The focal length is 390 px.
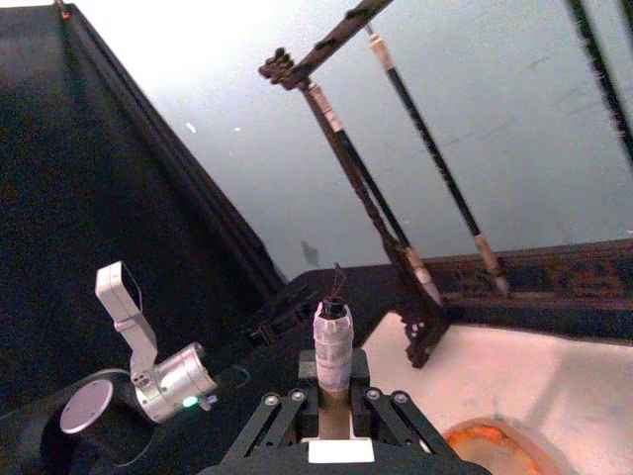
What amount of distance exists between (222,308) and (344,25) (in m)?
0.835

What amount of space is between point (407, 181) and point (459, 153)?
102 millimetres

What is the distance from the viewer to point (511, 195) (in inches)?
19.09

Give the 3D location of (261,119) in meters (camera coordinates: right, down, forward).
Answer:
(-0.100, -0.226, 0.742)

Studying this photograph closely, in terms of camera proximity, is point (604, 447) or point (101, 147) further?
point (101, 147)

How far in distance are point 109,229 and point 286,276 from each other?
0.464 metres

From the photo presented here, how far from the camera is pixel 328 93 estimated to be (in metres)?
0.588

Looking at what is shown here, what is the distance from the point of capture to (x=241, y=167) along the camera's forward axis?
0.905 metres

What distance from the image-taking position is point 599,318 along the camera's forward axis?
0.352 meters

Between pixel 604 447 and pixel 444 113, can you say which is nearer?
pixel 604 447

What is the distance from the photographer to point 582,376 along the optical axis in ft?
1.039

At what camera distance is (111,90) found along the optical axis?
3.178 feet

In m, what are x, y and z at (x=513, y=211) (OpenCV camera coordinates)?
(0.256, -0.034, 0.496)

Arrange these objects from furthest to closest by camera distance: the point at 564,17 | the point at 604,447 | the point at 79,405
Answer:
the point at 79,405 > the point at 564,17 > the point at 604,447

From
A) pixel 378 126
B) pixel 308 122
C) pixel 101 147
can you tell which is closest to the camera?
pixel 378 126

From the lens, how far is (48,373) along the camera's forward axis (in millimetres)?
789

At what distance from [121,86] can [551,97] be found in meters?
0.963

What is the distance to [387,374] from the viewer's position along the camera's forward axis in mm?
461

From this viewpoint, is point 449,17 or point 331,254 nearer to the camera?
point 449,17

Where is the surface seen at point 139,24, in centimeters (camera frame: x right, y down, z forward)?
(-37.4, -45.9, 82.8)

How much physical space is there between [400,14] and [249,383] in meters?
0.570

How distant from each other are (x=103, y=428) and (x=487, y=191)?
0.516m

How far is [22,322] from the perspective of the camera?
0.782 metres
